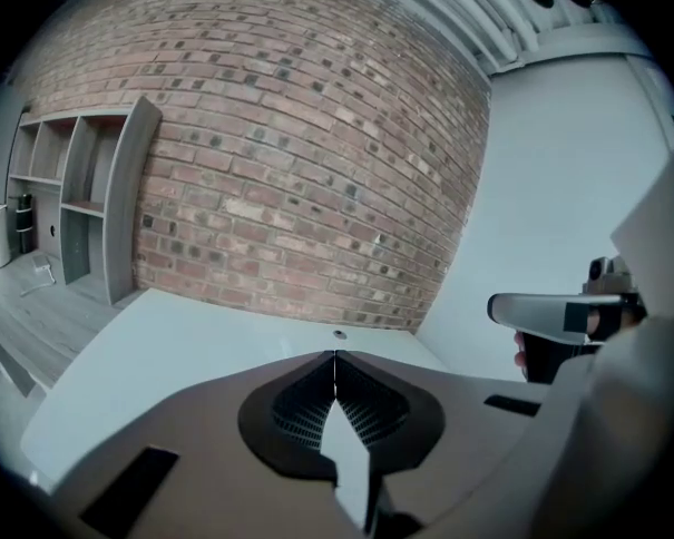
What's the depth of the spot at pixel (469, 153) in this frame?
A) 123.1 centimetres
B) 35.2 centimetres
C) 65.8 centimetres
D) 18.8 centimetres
C) 65.8 centimetres
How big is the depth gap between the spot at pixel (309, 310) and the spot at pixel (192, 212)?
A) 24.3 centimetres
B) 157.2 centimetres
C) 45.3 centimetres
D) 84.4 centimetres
A) 24.3 centimetres
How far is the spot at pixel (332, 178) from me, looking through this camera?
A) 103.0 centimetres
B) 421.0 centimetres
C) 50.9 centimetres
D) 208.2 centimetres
C) 50.9 centimetres
